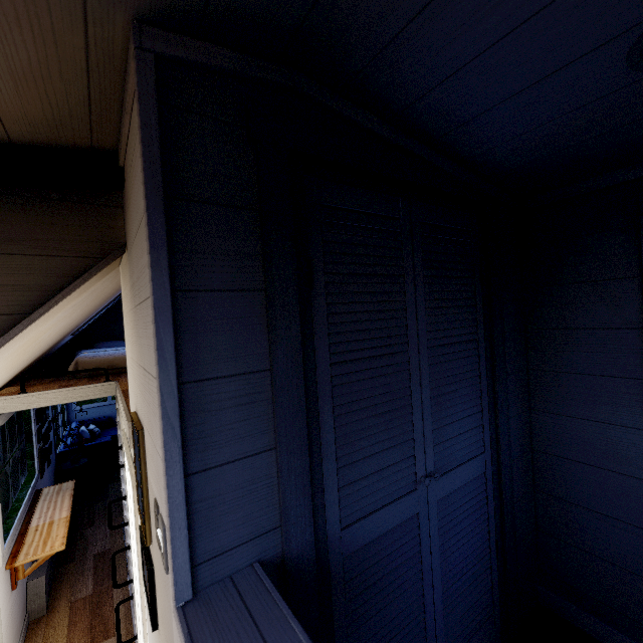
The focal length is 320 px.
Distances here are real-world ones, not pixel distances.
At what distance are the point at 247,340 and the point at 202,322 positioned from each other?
126 millimetres

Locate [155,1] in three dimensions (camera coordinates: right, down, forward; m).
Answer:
(-0.35, -0.67, 0.68)

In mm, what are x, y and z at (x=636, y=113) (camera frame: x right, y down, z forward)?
(1043, -690, 1064)

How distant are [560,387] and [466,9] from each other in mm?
1635

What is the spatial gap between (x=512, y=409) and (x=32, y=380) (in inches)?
200

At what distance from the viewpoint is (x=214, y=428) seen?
0.80 meters

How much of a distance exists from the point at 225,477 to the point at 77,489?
26.5ft

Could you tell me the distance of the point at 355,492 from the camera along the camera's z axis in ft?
3.50

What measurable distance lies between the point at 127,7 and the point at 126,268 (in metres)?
1.02

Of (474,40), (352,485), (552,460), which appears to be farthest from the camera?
(552,460)

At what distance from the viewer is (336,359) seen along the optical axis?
1032 mm

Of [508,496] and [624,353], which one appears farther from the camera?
[508,496]

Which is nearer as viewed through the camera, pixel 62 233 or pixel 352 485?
pixel 352 485

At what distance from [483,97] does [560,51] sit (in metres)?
0.21

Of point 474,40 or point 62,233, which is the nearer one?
point 474,40

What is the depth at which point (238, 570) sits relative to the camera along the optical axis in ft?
2.72

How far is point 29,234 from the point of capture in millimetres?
1214

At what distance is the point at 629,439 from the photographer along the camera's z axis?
56.2 inches

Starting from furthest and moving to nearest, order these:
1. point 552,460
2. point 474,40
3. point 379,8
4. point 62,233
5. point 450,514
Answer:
1. point 552,460
2. point 450,514
3. point 62,233
4. point 474,40
5. point 379,8

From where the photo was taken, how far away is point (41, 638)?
11.2 ft

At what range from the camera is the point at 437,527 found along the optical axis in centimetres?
129

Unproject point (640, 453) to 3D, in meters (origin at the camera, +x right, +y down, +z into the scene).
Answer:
(1.39, 0.58, 1.40)

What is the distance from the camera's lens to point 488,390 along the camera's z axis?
1.54 m
